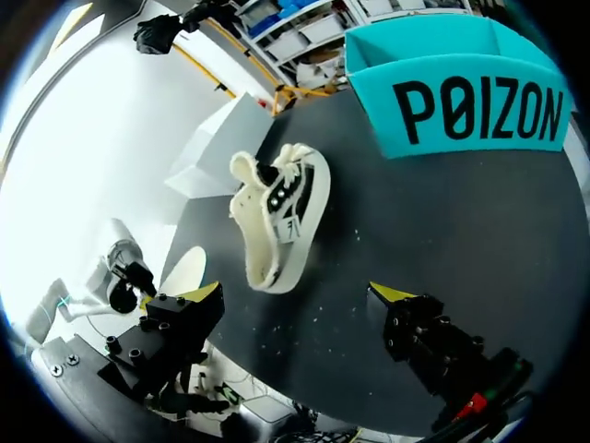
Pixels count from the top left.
Q: From the camera, how far is the white open box @ (221, 138), in cm? Roughly is fine.
A: 45 cm
Q: If I'm looking through this camera, how far away is the point at (181, 224), in cm? Roughly is fine.
A: 69 cm
Q: Which is nearer in depth, the point at (292, 83) or the point at (294, 331)?
A: The point at (294, 331)
Q: Could you estimate how far the point at (193, 148) is from the camera, in cm? Roughly is fine.
A: 70 cm
Q: Which is nearest the camera out of the point at (231, 247) and the shoe @ (277, 211)?
A: The shoe @ (277, 211)
Q: Report the depth value at the point at (407, 143). [cm] Roughly is fine.
A: 24 cm
Q: I'd like the distance from the camera to the point at (250, 329). [cm] Roughly is fine.
A: 29 cm
